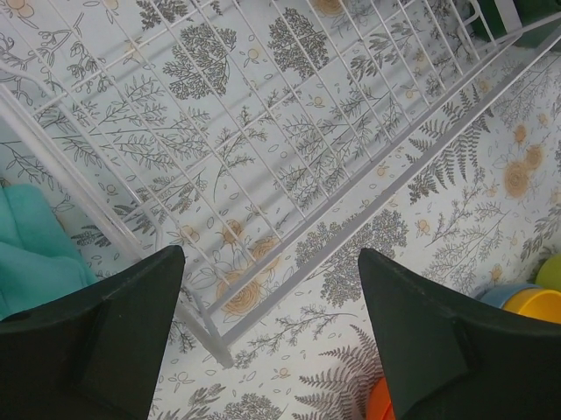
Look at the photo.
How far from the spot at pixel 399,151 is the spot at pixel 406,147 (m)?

0.010 metres

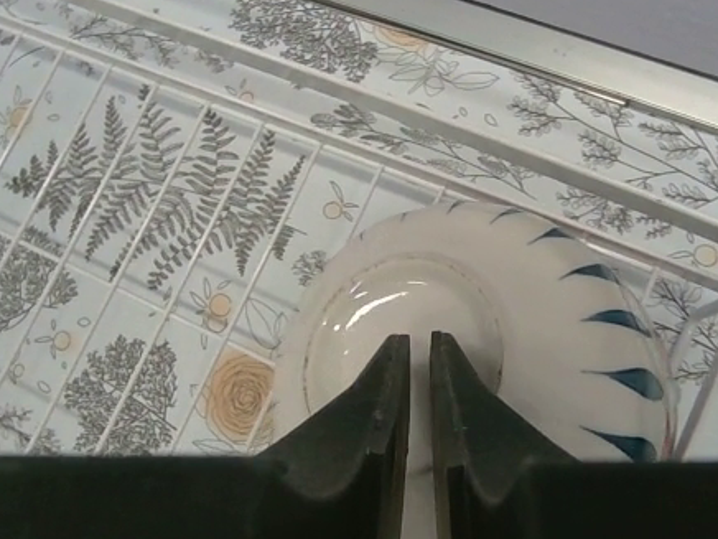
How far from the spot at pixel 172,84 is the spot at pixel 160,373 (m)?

0.141 metres

